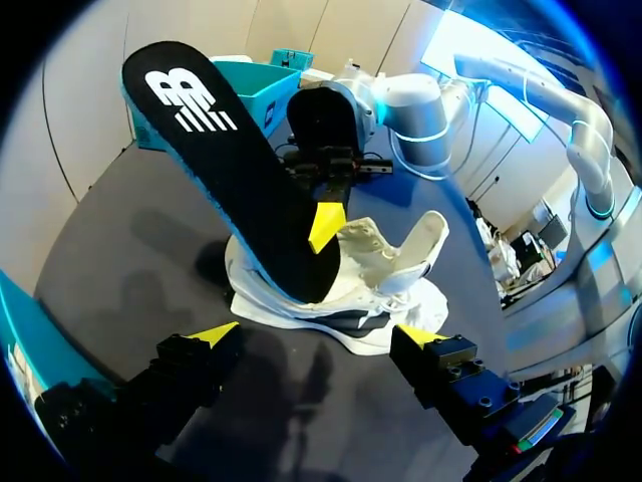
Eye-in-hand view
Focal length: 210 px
**How far is the point at [397, 395] located from the point at [354, 292] in millimeters? Answer in JSON.**
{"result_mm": 183}

**How far is the point at [202, 216] located from the point at [182, 282] in millimeters? Answer in JSON.**
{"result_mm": 107}

**How far is the point at [399, 122] located from the point at [242, 192] in millimeters? Answer in JSON.**
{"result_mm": 305}

**The point at [275, 257]: less than 240 millimetres from camera? Answer in JSON.**
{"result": true}

**Camera-to-point at [182, 282] range in millimeters? Answer in JSON.**
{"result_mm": 222}

**Say which is more distant from the camera: the point at [202, 216] or the point at [242, 192]. Answer in JSON.**
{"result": "point at [202, 216]"}

